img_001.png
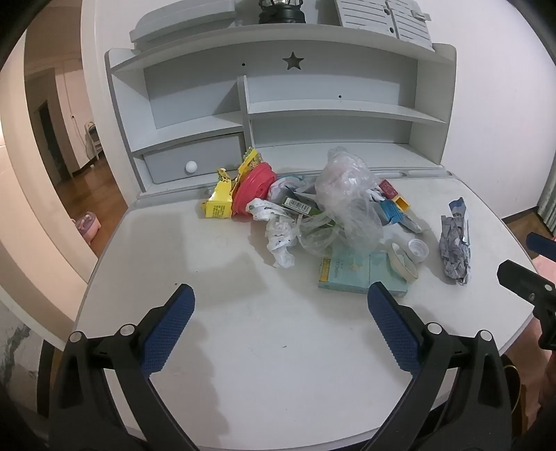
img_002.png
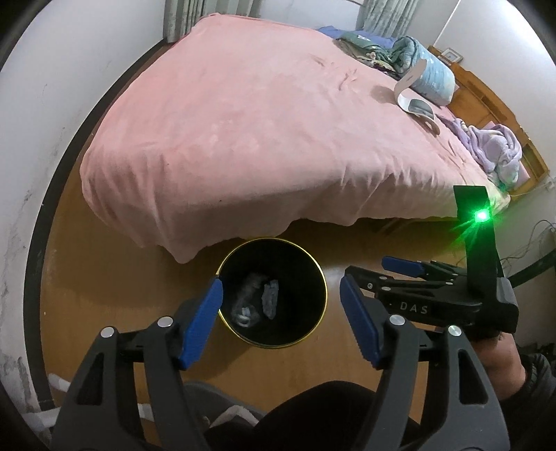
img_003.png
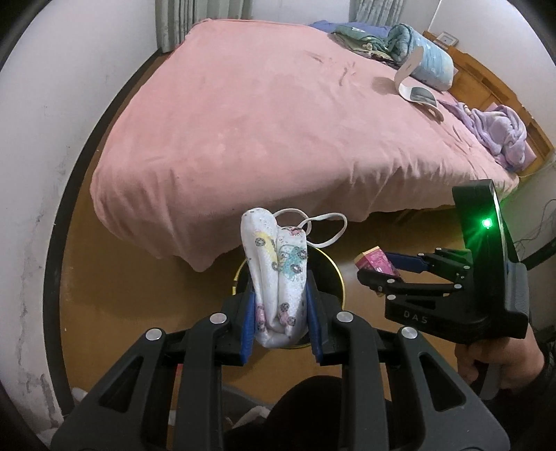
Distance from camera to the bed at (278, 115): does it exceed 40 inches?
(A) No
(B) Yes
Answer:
(A)
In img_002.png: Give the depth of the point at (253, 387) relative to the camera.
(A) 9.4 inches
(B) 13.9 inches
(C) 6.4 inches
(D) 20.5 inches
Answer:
(D)
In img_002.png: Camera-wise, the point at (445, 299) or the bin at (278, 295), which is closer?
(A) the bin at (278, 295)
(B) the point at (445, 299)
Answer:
(B)
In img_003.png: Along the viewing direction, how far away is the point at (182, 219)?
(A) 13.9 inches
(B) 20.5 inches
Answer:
(A)
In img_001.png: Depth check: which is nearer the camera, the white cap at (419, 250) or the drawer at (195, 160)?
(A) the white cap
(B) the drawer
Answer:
(A)
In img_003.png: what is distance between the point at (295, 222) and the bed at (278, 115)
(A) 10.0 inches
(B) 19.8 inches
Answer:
(A)
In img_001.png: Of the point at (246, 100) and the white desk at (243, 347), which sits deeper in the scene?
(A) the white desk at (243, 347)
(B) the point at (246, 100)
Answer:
(B)
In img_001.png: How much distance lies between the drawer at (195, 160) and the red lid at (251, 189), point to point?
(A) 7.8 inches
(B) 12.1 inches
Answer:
(A)
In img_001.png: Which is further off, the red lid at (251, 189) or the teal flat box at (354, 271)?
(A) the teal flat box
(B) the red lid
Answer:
(B)
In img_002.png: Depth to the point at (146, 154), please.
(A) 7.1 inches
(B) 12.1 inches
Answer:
(B)
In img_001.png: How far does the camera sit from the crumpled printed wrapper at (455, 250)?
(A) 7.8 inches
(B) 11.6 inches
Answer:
(A)
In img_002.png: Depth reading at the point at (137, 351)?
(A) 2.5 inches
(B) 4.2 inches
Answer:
(A)
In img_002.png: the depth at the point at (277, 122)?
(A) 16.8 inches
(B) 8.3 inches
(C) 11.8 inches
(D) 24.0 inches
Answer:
(A)
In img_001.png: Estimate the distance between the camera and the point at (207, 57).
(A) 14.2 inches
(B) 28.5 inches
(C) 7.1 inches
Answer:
(A)
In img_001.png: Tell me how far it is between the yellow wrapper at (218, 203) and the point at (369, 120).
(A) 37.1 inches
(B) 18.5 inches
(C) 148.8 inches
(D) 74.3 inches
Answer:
(B)
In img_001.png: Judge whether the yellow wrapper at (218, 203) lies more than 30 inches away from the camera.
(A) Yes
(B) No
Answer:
(B)
